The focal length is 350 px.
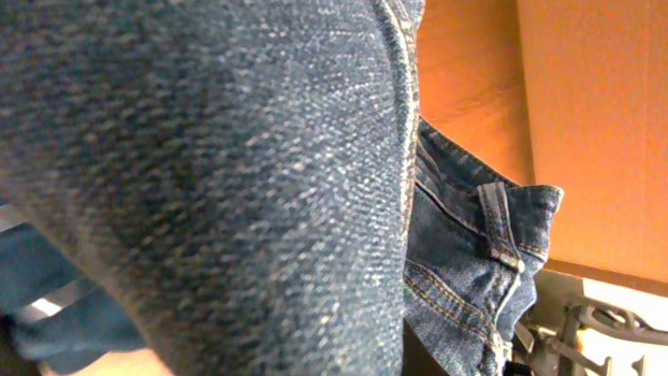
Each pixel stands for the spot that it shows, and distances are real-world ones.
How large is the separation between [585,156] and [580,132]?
4.9 cm

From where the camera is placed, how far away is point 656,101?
0.566 m

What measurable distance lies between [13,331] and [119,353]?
0.068 meters

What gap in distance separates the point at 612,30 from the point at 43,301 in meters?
0.804

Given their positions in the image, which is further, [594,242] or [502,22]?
[594,242]

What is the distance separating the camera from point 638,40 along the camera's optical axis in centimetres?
55.4

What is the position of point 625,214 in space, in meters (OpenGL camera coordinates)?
(0.563, -0.051, -0.662)

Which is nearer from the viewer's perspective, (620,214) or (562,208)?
(620,214)

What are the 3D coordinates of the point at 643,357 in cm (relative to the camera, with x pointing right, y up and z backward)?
(183.7, -100.3, -203.7)

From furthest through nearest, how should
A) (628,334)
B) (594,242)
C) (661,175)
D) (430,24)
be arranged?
1. (628,334)
2. (594,242)
3. (661,175)
4. (430,24)

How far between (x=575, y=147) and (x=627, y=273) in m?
0.281

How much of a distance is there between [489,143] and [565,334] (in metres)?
2.155

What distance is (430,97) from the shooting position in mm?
512

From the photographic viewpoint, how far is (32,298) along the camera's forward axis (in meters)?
0.200

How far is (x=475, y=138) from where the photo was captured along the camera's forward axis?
0.596 metres

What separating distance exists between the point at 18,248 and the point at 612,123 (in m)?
0.817

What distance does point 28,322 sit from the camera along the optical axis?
201mm

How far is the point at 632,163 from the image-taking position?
0.624 metres

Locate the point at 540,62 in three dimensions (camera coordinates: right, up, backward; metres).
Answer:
(0.401, 0.243, -0.669)

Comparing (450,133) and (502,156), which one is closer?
(450,133)

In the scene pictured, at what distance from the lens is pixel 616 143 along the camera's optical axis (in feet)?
2.062

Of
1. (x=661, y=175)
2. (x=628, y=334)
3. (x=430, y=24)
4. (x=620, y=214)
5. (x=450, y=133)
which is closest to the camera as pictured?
(x=430, y=24)

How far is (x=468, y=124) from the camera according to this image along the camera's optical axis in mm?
581
